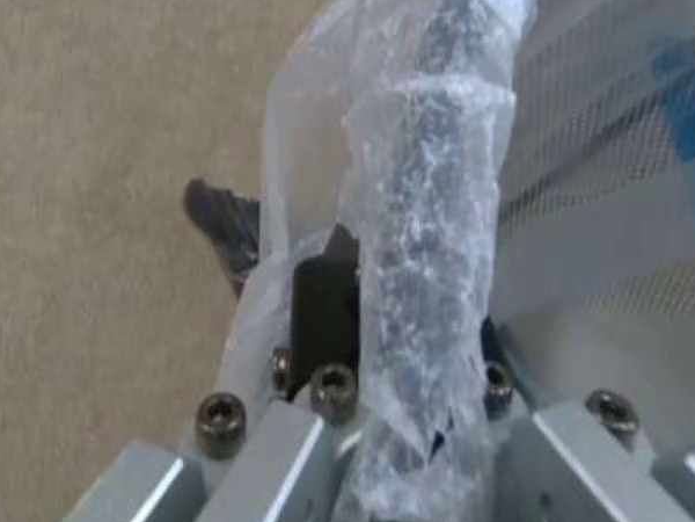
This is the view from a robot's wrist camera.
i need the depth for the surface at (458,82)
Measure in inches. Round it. 4
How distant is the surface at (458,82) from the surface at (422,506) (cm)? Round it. 5
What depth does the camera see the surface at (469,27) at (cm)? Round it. 9
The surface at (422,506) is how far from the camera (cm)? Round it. 9
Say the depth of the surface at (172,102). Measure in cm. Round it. 45
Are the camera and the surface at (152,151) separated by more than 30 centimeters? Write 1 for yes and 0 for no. 1
